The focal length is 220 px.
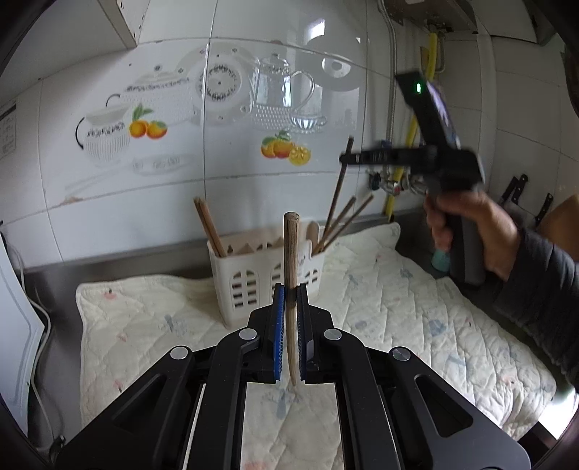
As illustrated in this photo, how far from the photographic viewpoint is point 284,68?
31.5cm

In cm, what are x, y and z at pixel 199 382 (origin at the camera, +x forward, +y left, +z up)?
(6.3, 3.4, -5.4)

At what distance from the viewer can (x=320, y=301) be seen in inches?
16.50

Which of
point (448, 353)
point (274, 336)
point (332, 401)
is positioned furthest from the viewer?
point (448, 353)

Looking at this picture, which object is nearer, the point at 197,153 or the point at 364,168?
the point at 197,153

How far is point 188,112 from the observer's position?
0.936ft

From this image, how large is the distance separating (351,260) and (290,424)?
396 millimetres

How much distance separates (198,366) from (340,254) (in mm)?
460

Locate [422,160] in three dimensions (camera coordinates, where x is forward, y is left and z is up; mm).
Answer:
(160, -111, 62)

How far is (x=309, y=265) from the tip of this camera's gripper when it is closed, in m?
0.242

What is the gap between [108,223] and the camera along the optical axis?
290mm

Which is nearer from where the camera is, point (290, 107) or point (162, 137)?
point (162, 137)

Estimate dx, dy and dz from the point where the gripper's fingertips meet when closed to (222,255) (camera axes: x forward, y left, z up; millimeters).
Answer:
(148, 89, 7)

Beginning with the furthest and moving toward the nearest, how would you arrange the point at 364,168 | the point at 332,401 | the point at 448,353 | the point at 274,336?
1. the point at 364,168
2. the point at 448,353
3. the point at 332,401
4. the point at 274,336

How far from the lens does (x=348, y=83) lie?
1.232 ft

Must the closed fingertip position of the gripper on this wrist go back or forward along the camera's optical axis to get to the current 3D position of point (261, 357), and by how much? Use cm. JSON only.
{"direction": "back", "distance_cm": 5.9}

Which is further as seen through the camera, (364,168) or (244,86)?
(364,168)

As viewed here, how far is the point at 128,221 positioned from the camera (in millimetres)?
309

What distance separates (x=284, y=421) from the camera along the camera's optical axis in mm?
202

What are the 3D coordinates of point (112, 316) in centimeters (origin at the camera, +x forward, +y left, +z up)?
(29.5, 33.6, -15.4)

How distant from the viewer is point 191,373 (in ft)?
0.203

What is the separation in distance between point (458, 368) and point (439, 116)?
377 mm

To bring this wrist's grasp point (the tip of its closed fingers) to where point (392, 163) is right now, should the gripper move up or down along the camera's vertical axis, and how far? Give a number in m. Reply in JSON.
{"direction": "up", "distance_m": 0.098}

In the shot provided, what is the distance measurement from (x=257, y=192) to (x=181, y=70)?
26.0 centimetres

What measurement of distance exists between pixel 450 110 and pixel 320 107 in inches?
17.81

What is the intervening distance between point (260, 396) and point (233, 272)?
0.580 ft

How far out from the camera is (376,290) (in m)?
0.452
